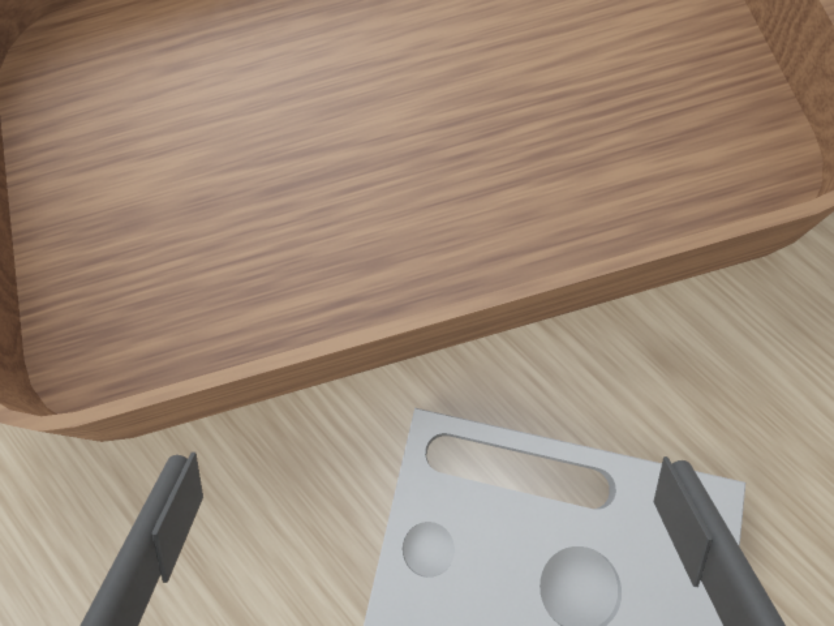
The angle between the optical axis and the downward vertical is 17 deg.
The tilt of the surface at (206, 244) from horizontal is 0 deg.
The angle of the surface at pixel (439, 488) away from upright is 90 deg.
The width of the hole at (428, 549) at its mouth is 2 cm.
